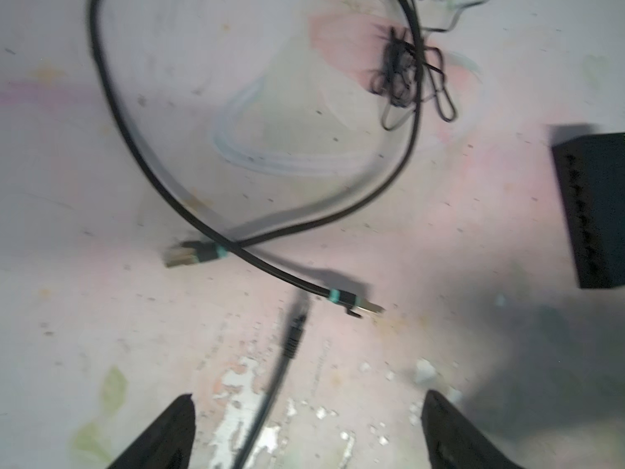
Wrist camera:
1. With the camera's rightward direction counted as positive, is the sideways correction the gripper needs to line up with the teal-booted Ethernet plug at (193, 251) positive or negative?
negative
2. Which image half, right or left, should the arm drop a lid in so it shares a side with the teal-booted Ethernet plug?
left
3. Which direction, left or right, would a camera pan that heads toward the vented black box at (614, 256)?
right
